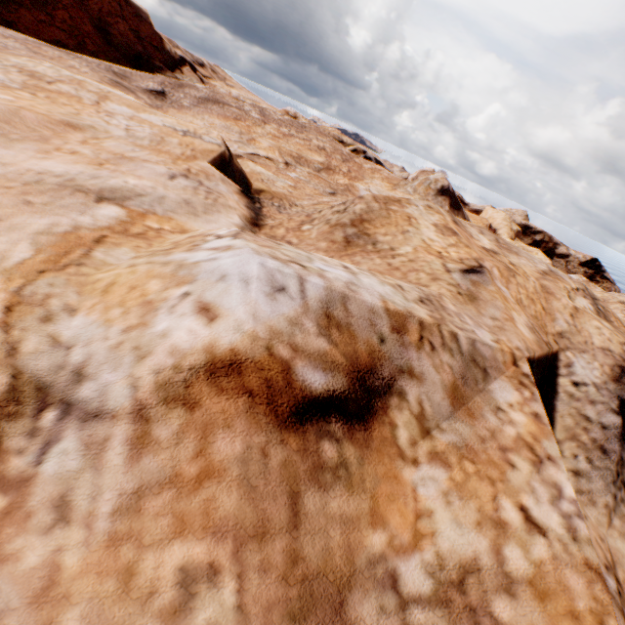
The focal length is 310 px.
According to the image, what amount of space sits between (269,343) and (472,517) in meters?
2.40

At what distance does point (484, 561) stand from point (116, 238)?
535cm

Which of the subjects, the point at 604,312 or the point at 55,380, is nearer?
the point at 55,380

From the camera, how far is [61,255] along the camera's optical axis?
11.6ft

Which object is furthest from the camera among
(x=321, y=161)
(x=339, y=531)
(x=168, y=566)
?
(x=321, y=161)

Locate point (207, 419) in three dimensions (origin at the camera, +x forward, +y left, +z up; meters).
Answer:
(2.33, 0.78, -0.80)

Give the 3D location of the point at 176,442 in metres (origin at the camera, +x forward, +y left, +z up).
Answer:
(2.26, 0.98, -0.94)

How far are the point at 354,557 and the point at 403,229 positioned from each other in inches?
233

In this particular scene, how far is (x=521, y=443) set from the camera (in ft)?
11.1

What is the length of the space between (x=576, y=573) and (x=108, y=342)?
4429 mm

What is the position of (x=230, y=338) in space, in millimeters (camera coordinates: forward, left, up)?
(2664, 695, -221)

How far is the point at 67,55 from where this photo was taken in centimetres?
1305

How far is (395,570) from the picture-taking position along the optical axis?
2430 millimetres

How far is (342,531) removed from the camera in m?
2.36

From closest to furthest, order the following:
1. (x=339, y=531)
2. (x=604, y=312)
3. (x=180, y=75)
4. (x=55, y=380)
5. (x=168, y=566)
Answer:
(x=168, y=566) → (x=339, y=531) → (x=55, y=380) → (x=604, y=312) → (x=180, y=75)

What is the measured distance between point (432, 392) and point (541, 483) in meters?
1.29

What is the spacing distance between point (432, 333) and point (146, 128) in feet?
28.9

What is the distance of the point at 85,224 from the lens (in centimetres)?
421

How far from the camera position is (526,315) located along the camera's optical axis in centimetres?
595

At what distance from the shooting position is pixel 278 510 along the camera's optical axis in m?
2.19

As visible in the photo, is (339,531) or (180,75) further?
(180,75)

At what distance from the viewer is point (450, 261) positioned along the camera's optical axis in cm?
606

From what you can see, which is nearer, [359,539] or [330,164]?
[359,539]
